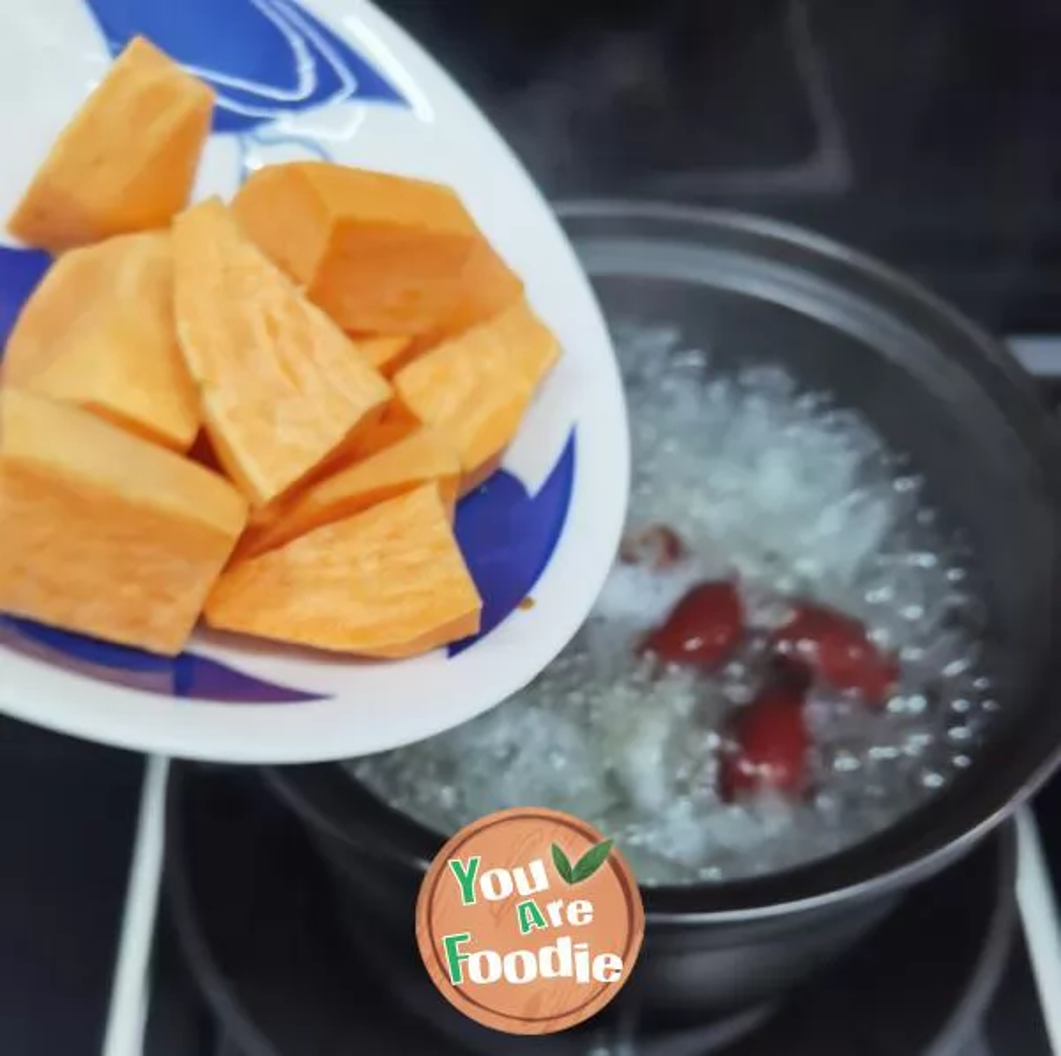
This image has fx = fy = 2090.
Depth to the red date @ <837, 651>, please. Measure in centimeters. Digits only.
45.7
Depth to the sweet potato chunk @ <262, 358>, please. Measure in centimeters. Digits only.
37.6
Depth to the spot at <939, 388>, please. Measure in centimeters. Digits only.
47.0
Depth to the spot at <1060, 814>, please. Measure in centimeters. Digits only.
48.5
Depth to the spot at <688, 61>, please. Measure in centimeters. Digits only.
50.8
